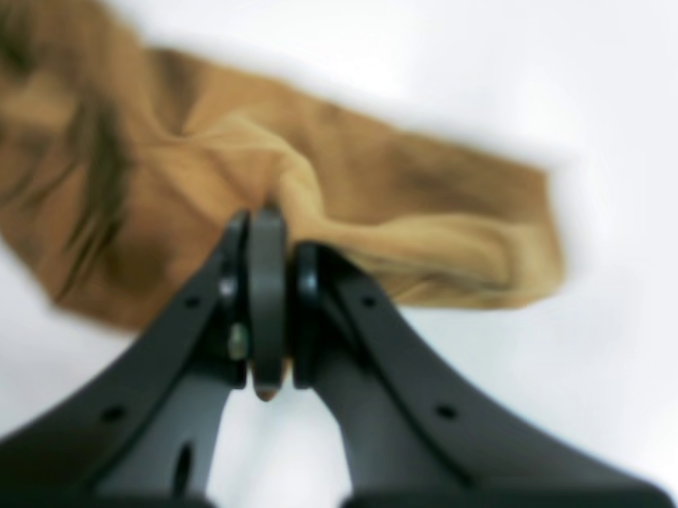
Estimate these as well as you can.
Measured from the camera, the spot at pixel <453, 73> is 0.258 m away.
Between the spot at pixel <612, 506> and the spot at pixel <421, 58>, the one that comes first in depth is the spot at pixel <612, 506>.
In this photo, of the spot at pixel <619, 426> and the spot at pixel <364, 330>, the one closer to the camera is the spot at pixel <364, 330>.
